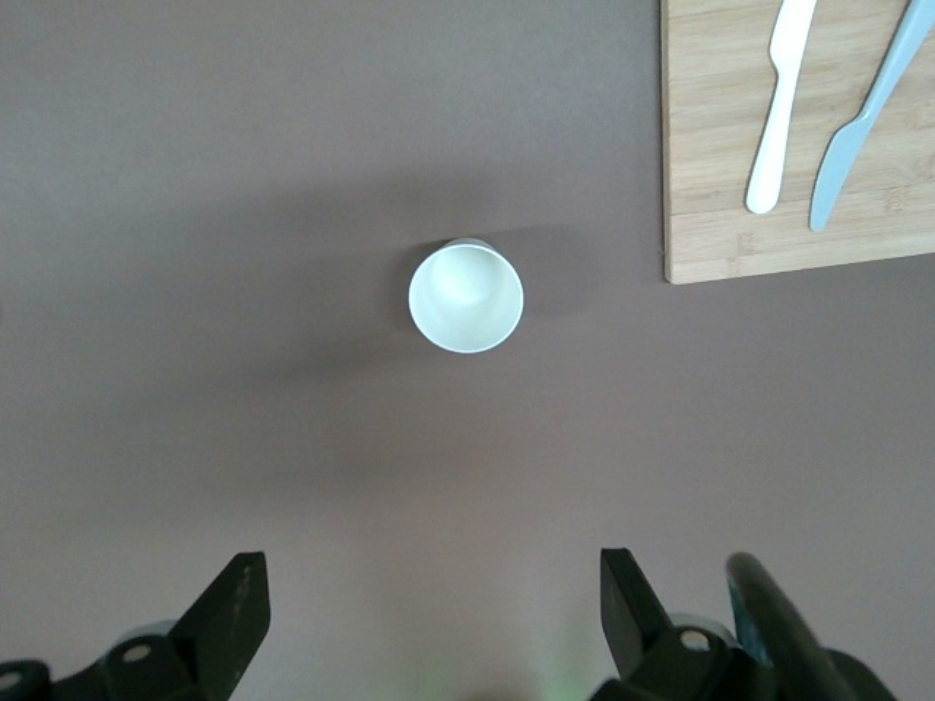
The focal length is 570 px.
Follow the gripper's pointing line: does it get within 31 mm of the white cup?
Answer: No.
